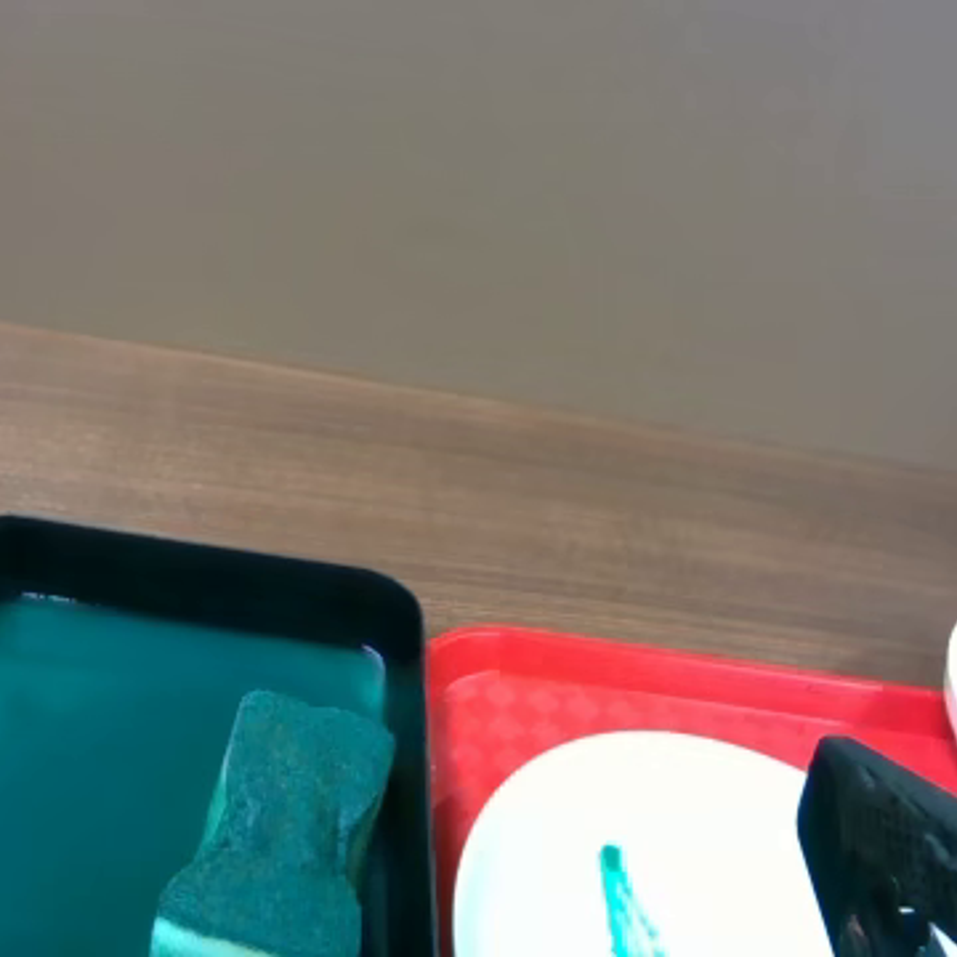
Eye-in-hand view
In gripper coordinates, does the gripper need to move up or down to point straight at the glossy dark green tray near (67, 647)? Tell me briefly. Shift down.
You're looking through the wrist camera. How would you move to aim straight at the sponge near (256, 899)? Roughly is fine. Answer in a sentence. In the wrist camera view, aligning the jaws with the sponge near (256, 899) takes a move of 0.03 m left and 0.13 m down.
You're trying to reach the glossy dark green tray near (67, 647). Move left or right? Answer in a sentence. The lateral correction needed for the glossy dark green tray near (67, 647) is to the left.
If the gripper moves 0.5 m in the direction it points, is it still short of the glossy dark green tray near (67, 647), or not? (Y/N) N
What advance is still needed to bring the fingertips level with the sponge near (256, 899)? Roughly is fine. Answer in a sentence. Measured along the approach axis, the fingertips are short of the sponge near (256, 899) by 0.09 m.
